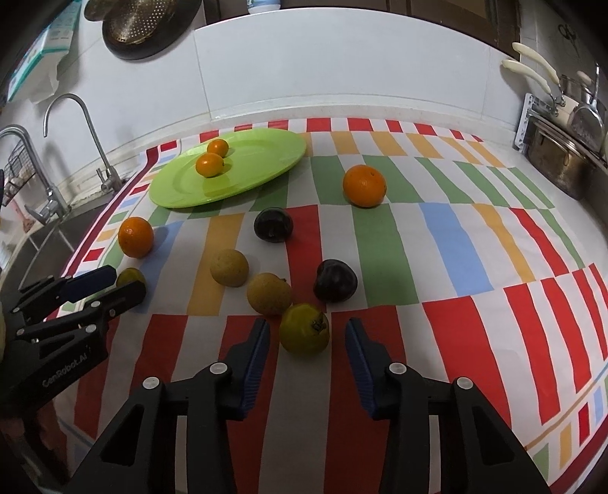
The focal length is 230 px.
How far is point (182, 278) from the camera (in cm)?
16.9
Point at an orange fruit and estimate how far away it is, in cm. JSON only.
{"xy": [364, 184], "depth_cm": 18.9}
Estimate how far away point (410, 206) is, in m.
0.207
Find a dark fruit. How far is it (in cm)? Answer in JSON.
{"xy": [336, 282], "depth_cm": 13.4}
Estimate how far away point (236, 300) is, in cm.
15.4
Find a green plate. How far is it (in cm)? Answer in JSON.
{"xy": [258, 155], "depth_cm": 29.2}
